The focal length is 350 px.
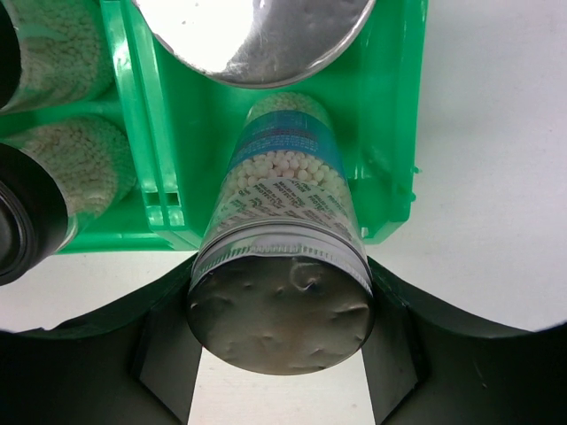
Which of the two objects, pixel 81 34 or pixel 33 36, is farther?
pixel 81 34

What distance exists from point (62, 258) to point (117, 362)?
257 millimetres

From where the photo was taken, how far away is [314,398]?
1.082 feet

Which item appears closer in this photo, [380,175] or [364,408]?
[380,175]

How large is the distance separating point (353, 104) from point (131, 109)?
133mm

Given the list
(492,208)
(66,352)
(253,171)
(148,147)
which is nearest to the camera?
(66,352)

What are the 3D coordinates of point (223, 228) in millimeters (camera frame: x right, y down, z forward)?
(-18, 6, 110)

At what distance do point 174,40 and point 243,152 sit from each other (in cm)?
7.8

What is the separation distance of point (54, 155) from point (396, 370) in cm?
17.5

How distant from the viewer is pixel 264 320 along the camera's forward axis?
10.0 centimetres

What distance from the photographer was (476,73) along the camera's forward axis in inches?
8.38

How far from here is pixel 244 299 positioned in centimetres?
9.8

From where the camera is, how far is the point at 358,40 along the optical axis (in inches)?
8.07

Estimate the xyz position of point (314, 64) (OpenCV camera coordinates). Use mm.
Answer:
(8, -34, 80)

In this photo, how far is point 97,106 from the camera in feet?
0.741

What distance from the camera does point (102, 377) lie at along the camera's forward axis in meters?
0.061

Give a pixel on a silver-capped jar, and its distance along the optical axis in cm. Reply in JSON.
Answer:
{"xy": [282, 258], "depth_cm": 9.2}

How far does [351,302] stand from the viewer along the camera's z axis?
0.317 ft
